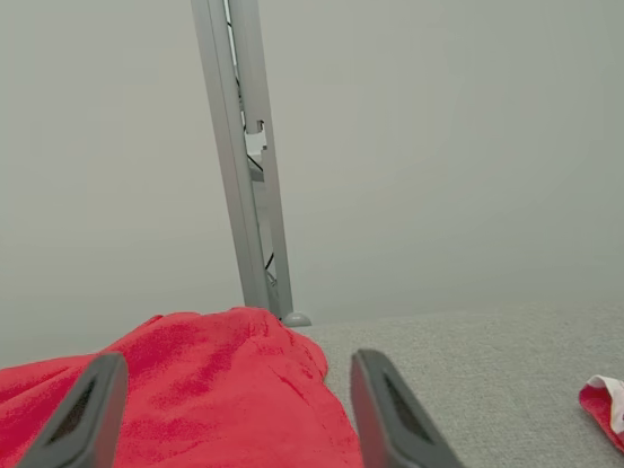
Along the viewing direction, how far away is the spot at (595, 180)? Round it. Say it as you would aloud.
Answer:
Seventy-one centimetres
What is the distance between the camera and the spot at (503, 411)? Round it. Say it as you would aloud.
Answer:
Thirty-three centimetres
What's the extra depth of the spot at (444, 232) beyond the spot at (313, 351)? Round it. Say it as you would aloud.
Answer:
Thirty-two centimetres
